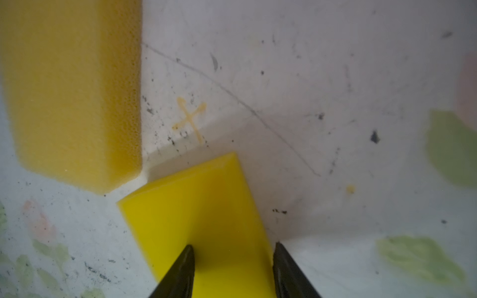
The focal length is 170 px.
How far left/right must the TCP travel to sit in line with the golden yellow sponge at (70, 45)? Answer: Left 2.8 inches
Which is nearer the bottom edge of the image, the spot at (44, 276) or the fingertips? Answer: The spot at (44, 276)
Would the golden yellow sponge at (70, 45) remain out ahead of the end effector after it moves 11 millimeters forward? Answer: Yes
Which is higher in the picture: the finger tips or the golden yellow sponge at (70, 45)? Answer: The golden yellow sponge at (70, 45)
